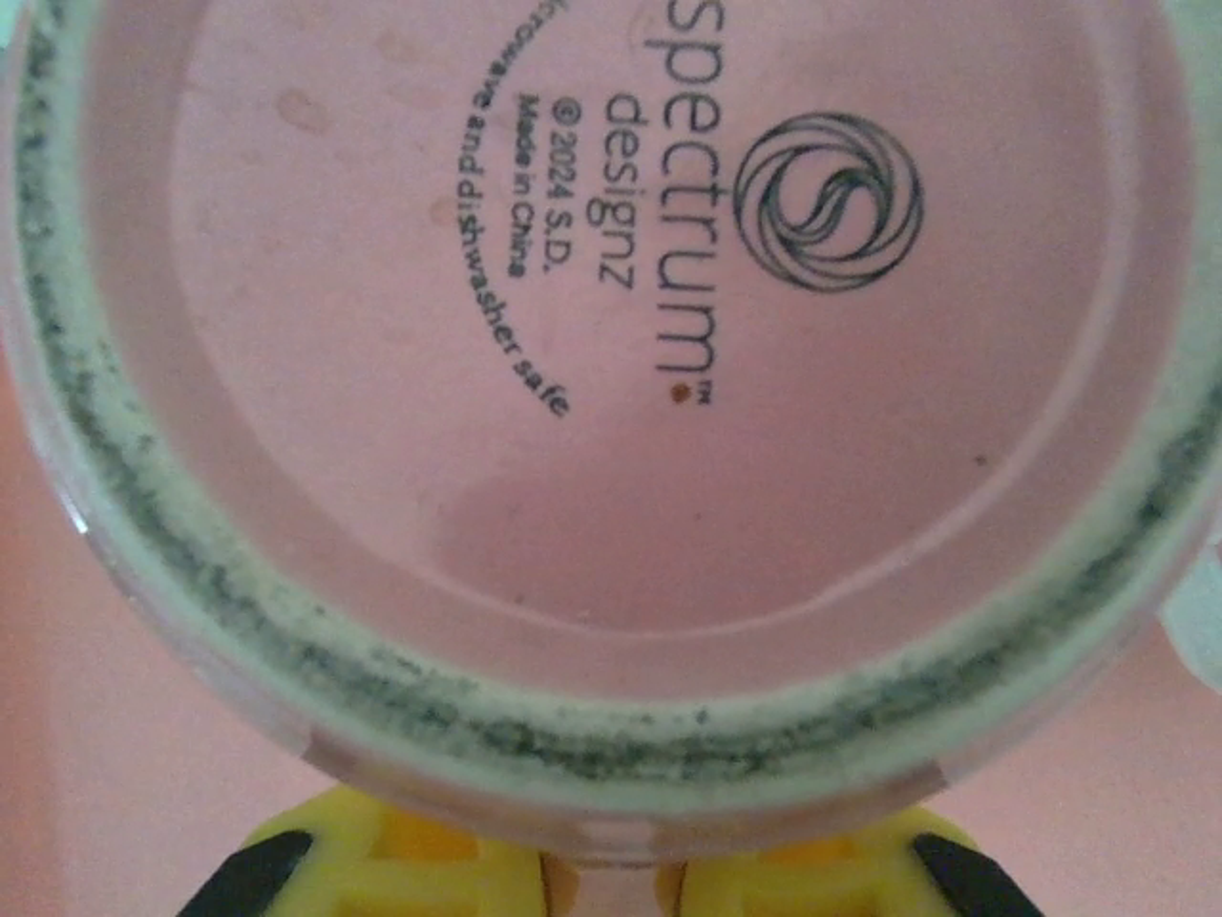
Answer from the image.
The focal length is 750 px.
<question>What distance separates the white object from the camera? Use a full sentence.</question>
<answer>In camera coordinates, the white object has a depth of 14.8 centimeters.</answer>
